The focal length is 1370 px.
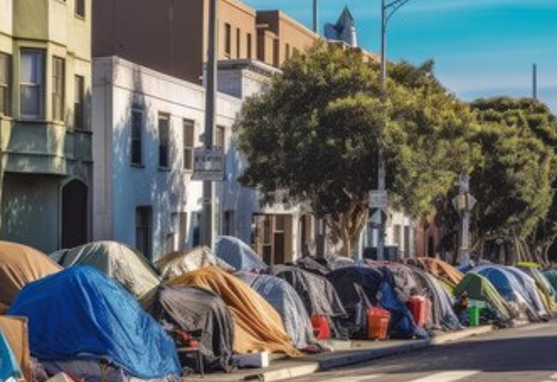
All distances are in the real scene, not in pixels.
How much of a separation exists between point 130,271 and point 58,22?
877cm

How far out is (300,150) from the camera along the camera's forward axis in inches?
1703

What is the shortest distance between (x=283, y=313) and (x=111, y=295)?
819 cm

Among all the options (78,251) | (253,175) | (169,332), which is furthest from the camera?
(253,175)

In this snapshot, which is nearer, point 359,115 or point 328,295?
point 328,295

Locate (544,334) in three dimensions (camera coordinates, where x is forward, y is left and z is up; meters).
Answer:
(37.53, -7.15, -3.85)

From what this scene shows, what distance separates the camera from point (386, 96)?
43.2 meters

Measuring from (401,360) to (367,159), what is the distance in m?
16.2

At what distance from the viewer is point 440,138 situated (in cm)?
4535

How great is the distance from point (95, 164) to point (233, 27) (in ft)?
60.0

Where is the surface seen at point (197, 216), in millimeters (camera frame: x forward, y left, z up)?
(44213, 2605, -815)

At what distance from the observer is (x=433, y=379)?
22509 mm

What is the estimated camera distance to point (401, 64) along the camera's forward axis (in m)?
50.7

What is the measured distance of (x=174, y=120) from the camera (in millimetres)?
42333

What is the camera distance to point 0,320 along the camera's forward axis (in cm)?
1784

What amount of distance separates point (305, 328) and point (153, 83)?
14132mm

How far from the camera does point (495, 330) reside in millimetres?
41589

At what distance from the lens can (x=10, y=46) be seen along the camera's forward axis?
31.9m

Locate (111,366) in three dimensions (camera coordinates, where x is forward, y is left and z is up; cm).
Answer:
(1963, 239, -252)

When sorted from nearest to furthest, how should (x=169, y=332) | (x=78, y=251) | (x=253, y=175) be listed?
(x=169, y=332) → (x=78, y=251) → (x=253, y=175)

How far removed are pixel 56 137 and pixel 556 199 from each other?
51.4m

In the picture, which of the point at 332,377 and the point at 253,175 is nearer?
the point at 332,377

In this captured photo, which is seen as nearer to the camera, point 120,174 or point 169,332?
point 169,332
